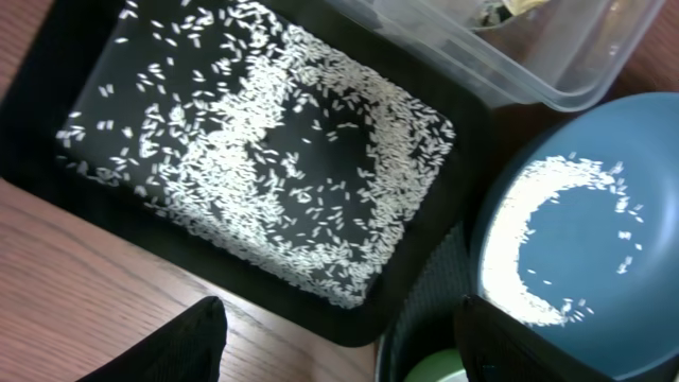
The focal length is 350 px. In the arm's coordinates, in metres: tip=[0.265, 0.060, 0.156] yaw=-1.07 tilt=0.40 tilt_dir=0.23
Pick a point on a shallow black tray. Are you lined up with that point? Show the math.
Shallow black tray: pixel (79, 25)
Where the gripper would land: (317, 220)
Offset right in the picture ≈ -0.151 m
Offset up in the picture ≈ 0.127 m
Picture right, in the arm's axes = (cos(yaw), sin(yaw)) = (cos(-1.07), sin(-1.07)) = (0.480, -0.877)
Picture up, in the arm's axes = (-sin(yaw), cos(yaw)) = (0.877, 0.480)
Move = offset right · picture right + offset up · picture up = -0.151 · (0.480, -0.877) + 0.127 · (0.877, 0.480) = (0.039, 0.193) m
New position = tip + move = (0.265, 0.060) + (0.039, 0.193) = (0.304, 0.253) m
Length of the move = √(0.039² + 0.193²) = 0.197 m
Lined up (within 0.02 m)? 0.197 ≥ 0.02, so no
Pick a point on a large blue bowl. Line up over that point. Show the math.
Large blue bowl: pixel (623, 339)
Where the gripper would land: (317, 220)
Offset right in the picture ≈ 0.240 m
Offset up in the picture ≈ -0.093 m
Picture right, in the arm's axes = (cos(yaw), sin(yaw)) = (cos(-1.07), sin(-1.07)) = (0.480, -0.877)
Picture up, in the arm's axes = (-sin(yaw), cos(yaw)) = (0.877, 0.480)
Move = offset right · picture right + offset up · picture up = 0.240 · (0.480, -0.877) + (-0.093) · (0.877, 0.480) = (0.034, -0.255) m
New position = tip + move = (0.265, 0.060) + (0.034, -0.255) = (0.299, -0.195) m
Length of the move = √(0.034² + (-0.255)²) = 0.257 m
Already lined up (within 0.02 m)? 0.257 ≥ 0.02, so no
